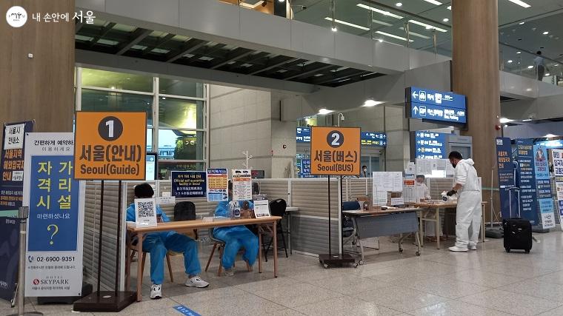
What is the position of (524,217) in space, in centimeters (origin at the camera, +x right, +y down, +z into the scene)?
(480, 117, 841)

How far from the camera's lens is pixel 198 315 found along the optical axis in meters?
3.51

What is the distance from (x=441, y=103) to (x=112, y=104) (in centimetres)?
926

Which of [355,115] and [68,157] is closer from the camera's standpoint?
[68,157]

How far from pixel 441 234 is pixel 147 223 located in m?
5.85

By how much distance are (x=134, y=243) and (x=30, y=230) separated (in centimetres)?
94

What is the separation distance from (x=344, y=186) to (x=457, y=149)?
125 inches

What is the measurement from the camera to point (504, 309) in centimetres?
358

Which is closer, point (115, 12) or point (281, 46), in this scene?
point (115, 12)

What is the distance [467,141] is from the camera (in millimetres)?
8555

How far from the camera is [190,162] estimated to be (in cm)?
1423

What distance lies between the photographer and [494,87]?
8.69 meters

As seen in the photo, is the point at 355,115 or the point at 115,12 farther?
the point at 355,115

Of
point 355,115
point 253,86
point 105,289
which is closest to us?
point 105,289

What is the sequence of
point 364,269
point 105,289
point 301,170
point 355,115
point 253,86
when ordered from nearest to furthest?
1. point 105,289
2. point 364,269
3. point 253,86
4. point 301,170
5. point 355,115

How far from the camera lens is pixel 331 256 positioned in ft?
17.9

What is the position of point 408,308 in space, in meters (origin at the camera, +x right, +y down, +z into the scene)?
(1.09, 1.28, 3.64)

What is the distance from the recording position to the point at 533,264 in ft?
17.8

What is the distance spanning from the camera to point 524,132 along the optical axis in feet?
47.1

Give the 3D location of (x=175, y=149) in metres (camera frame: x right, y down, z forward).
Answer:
(-3.42, -0.29, 13.83)

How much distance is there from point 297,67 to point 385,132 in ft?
18.4

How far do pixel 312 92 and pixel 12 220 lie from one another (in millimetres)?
8911

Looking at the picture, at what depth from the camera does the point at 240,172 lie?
17.5 ft
